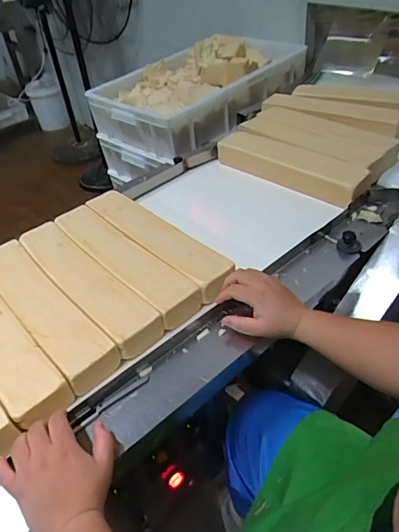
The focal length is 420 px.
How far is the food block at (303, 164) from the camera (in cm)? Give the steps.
Opposite edges: (216, 146), (364, 191)
True size: about 34.3 cm
Apparent size = sqrt((364 - 216)^2 + (191 - 146)^2) = 155 px
Depth = focal length * true size / apparent size = 420 * 34.3 / 155 = 92.9 cm
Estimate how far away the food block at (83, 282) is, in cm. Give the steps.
Opposite edges: (40, 225), (150, 347)
True size: about 27.7 cm
Apparent size = sqrt((150 - 40)^2 + (347 - 225)^2) = 164 px
Depth = focal length * true size / apparent size = 420 * 27.7 / 164 = 70.9 cm
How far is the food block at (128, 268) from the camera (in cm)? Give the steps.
Opposite edges: (76, 207), (190, 317)
True size: about 28.1 cm
Apparent size = sqrt((190 - 76)^2 + (317 - 207)^2) = 158 px
Depth = focal length * true size / apparent size = 420 * 28.1 / 158 = 74.7 cm
